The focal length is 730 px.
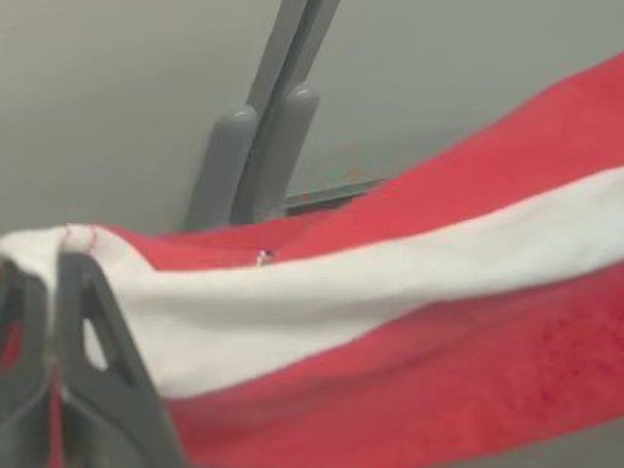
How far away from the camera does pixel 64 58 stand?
0.46 m

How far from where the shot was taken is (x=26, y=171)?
51.1cm

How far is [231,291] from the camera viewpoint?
136 millimetres

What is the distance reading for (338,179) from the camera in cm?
80.9

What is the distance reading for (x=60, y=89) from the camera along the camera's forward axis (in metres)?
0.47

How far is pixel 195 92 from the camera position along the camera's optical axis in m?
0.57

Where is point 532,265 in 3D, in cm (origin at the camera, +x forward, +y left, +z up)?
(17.2, -4.3, -0.6)

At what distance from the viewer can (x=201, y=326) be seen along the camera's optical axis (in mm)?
136

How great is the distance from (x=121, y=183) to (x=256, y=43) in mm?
154

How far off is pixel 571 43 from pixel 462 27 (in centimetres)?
18.9

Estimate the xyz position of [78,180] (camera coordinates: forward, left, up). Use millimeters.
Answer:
(555, 179, 42)

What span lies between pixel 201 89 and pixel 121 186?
0.10m

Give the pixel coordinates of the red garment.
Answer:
(528,309)

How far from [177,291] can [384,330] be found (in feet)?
0.16

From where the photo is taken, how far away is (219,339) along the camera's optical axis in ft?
0.45
